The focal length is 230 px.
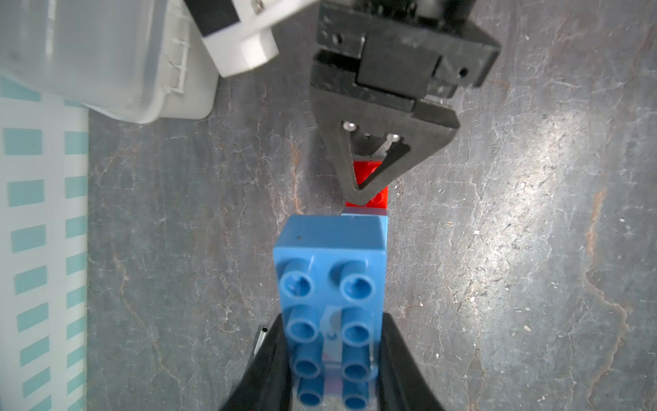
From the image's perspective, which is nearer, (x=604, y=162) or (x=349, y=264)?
(x=349, y=264)

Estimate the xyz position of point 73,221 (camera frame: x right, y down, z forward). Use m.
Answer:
(-0.385, 0.029, 0.342)

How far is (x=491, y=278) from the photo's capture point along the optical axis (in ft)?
0.715

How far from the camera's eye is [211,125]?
0.253 metres

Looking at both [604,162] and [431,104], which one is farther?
[604,162]

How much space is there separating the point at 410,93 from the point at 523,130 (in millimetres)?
163

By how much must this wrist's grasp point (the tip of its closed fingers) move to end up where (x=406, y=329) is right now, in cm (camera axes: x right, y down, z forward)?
(8.0, 8.0, 15.2)

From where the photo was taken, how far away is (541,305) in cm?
21.3

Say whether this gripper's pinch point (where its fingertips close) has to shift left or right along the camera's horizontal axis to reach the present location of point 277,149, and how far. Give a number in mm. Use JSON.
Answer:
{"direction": "left", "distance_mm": 57}

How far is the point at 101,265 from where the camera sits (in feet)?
1.090

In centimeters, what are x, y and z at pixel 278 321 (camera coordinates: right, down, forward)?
(-1.8, 3.8, 7.6)

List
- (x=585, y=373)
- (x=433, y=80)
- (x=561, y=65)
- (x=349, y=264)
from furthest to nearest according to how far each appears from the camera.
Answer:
(x=585, y=373), (x=561, y=65), (x=433, y=80), (x=349, y=264)

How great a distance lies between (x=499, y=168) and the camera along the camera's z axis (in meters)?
0.200

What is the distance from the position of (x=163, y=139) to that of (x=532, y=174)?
0.381 m

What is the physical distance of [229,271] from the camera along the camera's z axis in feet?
0.935

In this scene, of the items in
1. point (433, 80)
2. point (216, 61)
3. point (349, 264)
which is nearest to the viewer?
point (349, 264)

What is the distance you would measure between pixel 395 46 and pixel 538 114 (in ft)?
0.596

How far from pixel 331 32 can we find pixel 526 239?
232 mm

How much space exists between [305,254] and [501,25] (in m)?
0.233

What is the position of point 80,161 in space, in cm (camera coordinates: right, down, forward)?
(-35.9, -5.3, 32.7)

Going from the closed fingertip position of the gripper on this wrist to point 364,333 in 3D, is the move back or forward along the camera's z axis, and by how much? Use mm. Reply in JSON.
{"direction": "back", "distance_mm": 27}

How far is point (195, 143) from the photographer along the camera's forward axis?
26.3 cm

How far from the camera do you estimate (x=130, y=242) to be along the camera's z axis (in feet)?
1.024

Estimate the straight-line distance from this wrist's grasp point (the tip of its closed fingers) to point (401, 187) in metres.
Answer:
0.155

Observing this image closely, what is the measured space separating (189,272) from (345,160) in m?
0.279

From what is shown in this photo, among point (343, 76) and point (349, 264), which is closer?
point (349, 264)

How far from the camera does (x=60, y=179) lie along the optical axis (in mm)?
314
